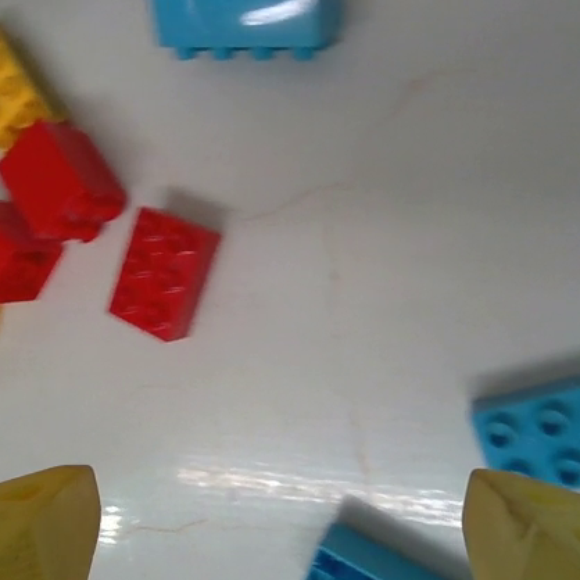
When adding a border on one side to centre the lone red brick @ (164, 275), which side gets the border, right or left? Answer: left
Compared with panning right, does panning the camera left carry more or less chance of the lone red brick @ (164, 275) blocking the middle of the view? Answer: more
